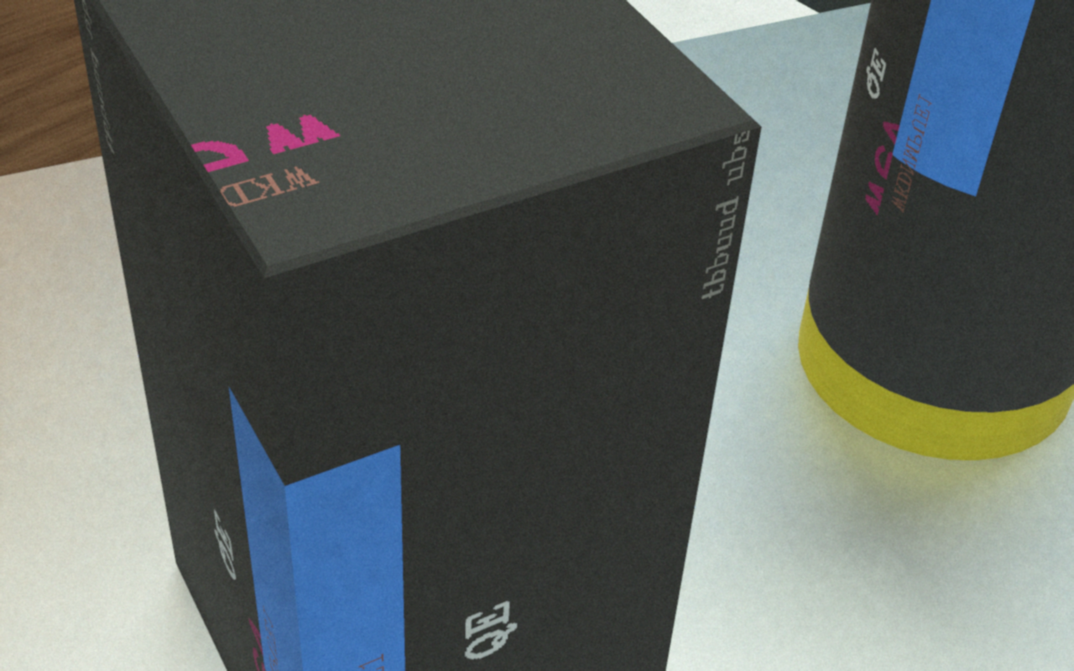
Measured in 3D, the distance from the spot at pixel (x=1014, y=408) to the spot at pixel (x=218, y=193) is 20 cm.
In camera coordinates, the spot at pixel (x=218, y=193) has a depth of 18 cm.
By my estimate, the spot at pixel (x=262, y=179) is 18 cm from the camera.
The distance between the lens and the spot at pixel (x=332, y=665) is 22 cm.
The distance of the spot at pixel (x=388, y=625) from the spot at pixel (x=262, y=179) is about 7 cm.
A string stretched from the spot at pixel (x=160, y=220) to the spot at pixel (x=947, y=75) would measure 14 cm.
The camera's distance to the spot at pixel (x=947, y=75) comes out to 28 cm.
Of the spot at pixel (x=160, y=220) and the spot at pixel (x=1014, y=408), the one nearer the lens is the spot at pixel (x=160, y=220).
